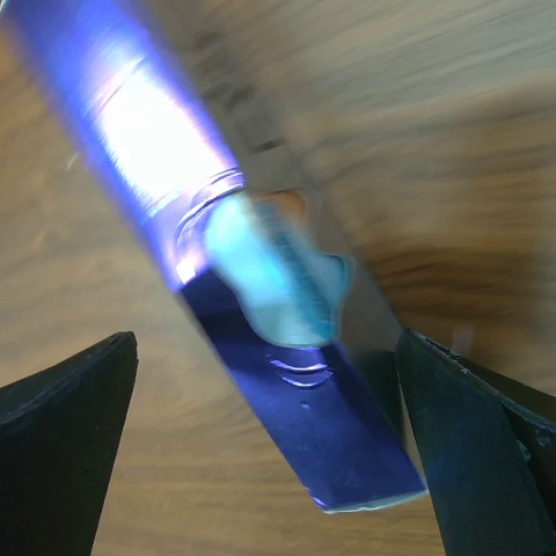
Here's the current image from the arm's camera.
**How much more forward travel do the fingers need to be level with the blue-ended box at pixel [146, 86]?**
3.4cm

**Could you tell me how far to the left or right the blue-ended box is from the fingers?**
left by 3.1cm

